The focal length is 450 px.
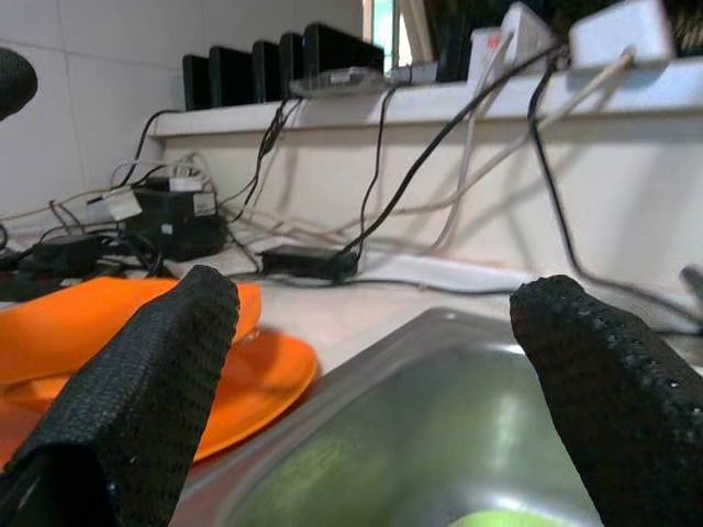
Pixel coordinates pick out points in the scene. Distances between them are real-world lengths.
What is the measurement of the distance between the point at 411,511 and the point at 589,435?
0.355 metres

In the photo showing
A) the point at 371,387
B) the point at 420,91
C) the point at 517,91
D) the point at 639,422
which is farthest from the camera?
the point at 420,91

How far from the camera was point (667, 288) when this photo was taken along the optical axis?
41.3 centimetres

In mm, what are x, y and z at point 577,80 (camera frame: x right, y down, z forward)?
(201, -161, 394)

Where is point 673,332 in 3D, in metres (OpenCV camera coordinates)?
(0.287, 0.066, 0.392)

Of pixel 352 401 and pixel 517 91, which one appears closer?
pixel 352 401

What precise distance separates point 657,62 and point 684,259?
177mm

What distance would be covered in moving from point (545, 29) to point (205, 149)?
23.09 inches

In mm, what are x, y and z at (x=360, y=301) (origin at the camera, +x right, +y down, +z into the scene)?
(7, 50, 512)

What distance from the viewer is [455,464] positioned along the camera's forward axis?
1.294 ft

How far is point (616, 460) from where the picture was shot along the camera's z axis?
0.223ft

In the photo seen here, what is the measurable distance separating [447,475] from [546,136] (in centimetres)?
34.7

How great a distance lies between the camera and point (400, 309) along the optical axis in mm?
488

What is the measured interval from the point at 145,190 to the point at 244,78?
26.3 centimetres

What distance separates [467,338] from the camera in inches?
16.23

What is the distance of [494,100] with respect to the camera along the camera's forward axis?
446 millimetres

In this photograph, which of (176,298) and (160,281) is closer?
(176,298)

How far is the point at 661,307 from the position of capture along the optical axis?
1.324 ft

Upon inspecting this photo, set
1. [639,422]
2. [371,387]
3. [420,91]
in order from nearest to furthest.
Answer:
[639,422]
[371,387]
[420,91]

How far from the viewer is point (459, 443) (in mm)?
390

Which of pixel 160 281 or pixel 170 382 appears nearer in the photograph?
pixel 170 382

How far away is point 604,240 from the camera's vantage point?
43.6 centimetres

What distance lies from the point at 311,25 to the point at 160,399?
67.3 centimetres
